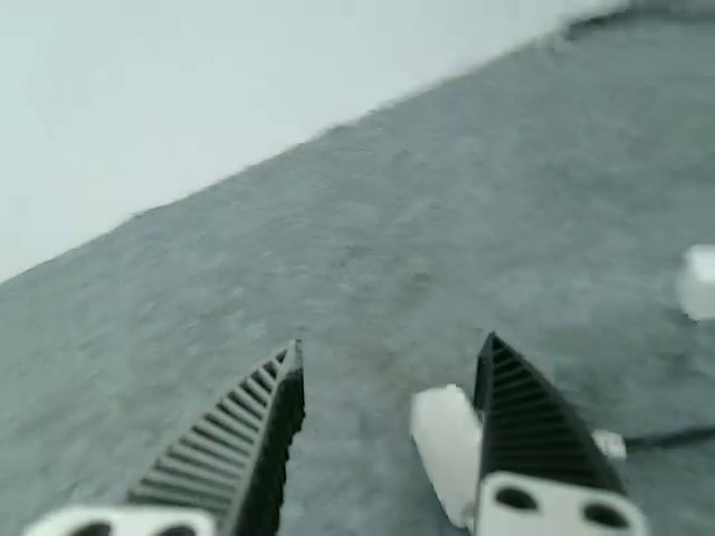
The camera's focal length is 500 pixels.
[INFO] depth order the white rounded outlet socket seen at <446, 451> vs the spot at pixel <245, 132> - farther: The spot at pixel <245, 132>.
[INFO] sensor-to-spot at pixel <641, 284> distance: 25.3 cm.
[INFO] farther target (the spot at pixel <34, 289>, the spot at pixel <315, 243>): The spot at pixel <34, 289>.
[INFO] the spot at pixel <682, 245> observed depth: 26.3 cm.
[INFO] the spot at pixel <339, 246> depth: 34.5 cm.
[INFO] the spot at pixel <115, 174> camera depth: 43.1 cm.
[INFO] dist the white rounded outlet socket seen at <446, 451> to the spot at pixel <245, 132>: 34.1 cm.
